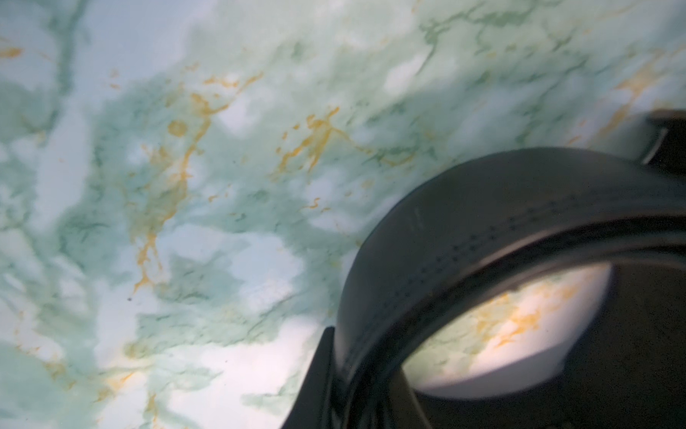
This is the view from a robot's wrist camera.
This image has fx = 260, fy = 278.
Can you tell me whether the point at x=459, y=88 or the point at x=211, y=274 is closer to the camera? -> point at x=459, y=88
Can you tell me whether the point at x=629, y=77 or the point at x=76, y=331 is closer to the camera? -> point at x=629, y=77
Can you tell me whether the point at x=588, y=336 or the point at x=336, y=418 is closer to the camera? -> point at x=336, y=418
Range to the point at x=257, y=133 (inches)? -> 2.8
Measure the straight-line distance from the point at x=459, y=88 to the point at x=211, y=274. Answer in inches. -> 3.8
